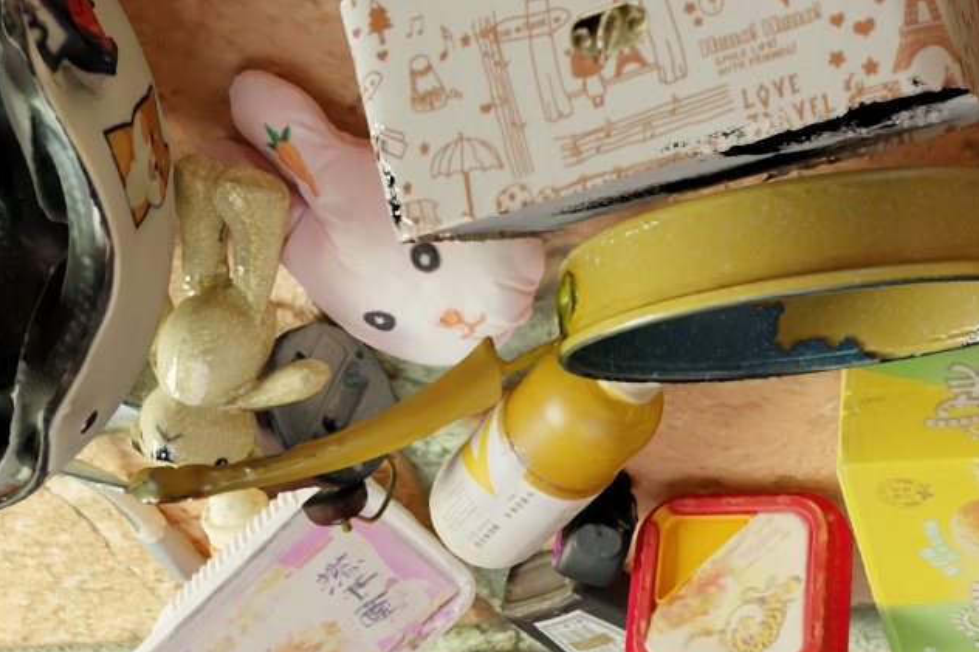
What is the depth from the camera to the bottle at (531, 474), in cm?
70.1
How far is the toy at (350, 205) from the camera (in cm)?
62.0
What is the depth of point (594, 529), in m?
0.751
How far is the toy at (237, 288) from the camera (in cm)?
61.7
